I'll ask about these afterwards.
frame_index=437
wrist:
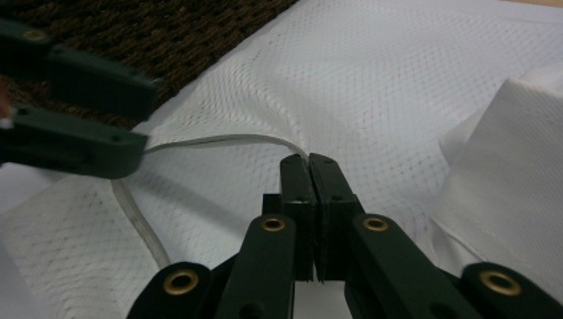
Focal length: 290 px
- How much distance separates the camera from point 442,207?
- 14.0 centimetres
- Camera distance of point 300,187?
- 8.6 centimetres
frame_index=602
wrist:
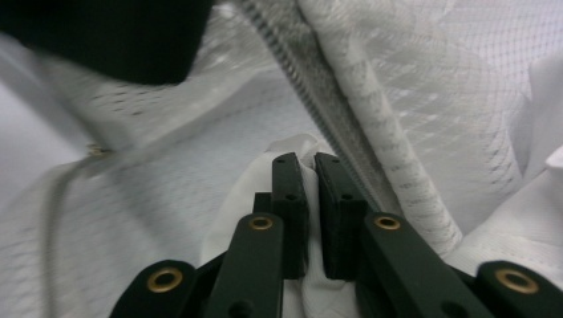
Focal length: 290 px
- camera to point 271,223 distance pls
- 6.9 centimetres
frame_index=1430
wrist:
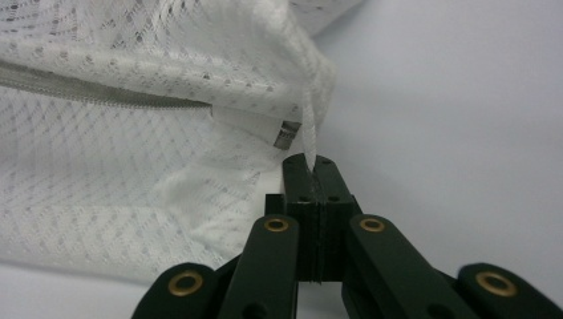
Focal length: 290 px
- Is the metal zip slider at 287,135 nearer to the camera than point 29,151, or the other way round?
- The metal zip slider at 287,135
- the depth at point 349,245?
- 6.9 centimetres
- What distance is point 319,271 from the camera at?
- 7.8 centimetres
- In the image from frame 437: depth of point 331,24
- 29.8 centimetres
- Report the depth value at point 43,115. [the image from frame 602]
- 17.2 centimetres
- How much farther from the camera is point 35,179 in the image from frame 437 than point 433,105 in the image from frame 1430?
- 7.6 centimetres
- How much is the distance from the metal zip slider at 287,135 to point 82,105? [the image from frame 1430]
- 10.2 centimetres
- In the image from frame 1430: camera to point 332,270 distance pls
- 7.7 centimetres
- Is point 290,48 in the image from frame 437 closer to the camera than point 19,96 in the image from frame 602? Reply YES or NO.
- NO
